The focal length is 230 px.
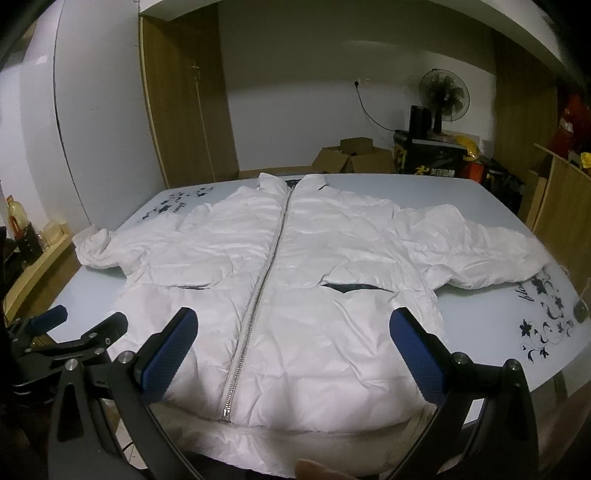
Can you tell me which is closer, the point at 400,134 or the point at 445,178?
the point at 445,178

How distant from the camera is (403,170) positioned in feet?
4.873

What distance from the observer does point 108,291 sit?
1.277 feet

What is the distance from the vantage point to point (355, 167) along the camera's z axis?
4.447 ft

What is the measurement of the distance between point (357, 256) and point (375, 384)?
212mm

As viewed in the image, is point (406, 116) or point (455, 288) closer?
point (455, 288)

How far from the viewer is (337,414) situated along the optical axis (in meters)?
0.173

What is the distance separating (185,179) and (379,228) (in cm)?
110.2

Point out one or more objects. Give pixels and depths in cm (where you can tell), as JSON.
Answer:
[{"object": "fan", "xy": [443, 95], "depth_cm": 113.8}, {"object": "wooden cabinet", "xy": [560, 206]}, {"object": "zipper", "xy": [258, 295], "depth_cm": 32.1}, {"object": "pale blue table", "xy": [491, 317]}, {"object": "white puffer jacket", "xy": [295, 266], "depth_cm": 36.2}]

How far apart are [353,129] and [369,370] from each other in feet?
6.199

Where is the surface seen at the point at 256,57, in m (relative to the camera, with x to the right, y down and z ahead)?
(-0.304, -1.534, 1.363)

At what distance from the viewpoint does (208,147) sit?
1374 millimetres

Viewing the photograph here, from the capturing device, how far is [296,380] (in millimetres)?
211

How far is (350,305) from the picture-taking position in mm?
263

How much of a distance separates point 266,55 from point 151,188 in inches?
56.48

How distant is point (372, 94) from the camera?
148.2 centimetres

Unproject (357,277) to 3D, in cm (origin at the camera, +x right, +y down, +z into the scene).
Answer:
(8.9, 4.6, 30.8)

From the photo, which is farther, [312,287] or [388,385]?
[312,287]
